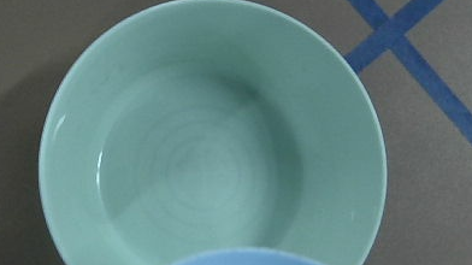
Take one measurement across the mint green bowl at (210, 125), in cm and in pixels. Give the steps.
True span ≈ 11.8 cm
Opposite edges: (39, 170), (377, 121)
Span in the image = √((377 - 39)² + (170 - 121)²) = 342 px
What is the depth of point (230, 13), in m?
0.20
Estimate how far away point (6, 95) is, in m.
0.23
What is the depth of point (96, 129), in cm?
21.7
